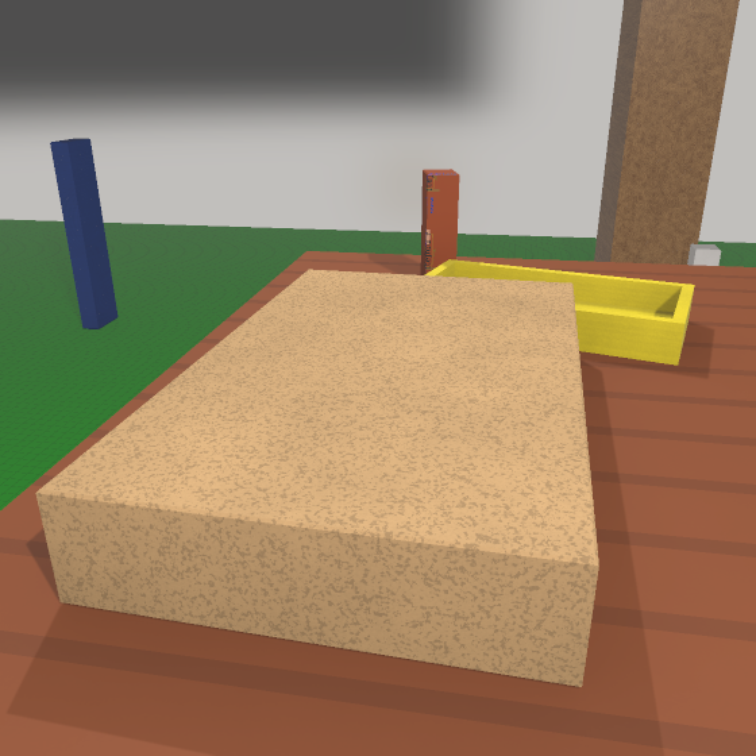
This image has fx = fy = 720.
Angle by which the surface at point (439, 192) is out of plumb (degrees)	0
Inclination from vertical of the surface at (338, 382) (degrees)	90
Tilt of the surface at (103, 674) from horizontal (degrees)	0
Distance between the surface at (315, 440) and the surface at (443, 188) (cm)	29
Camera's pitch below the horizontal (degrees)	23
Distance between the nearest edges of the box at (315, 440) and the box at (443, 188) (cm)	10
